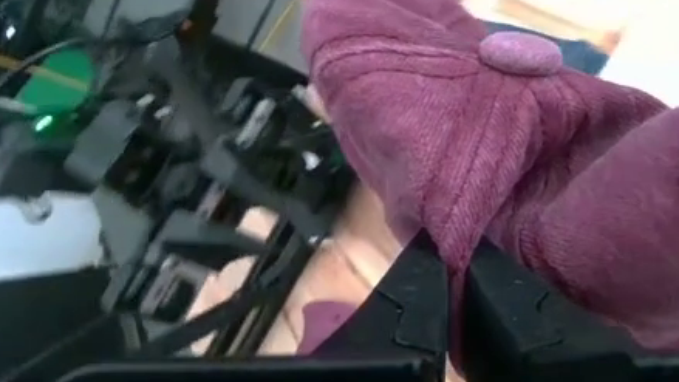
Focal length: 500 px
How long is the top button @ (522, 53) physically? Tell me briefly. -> Around 0.021m, longest side.
